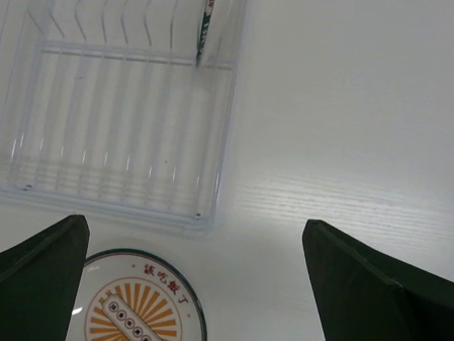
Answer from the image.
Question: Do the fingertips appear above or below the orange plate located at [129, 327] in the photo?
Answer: Above.

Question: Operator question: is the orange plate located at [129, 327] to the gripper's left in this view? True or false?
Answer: True.

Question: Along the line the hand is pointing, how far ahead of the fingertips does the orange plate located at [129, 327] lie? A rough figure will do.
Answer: 9 centimetres.

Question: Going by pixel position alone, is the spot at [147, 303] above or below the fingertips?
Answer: Below.

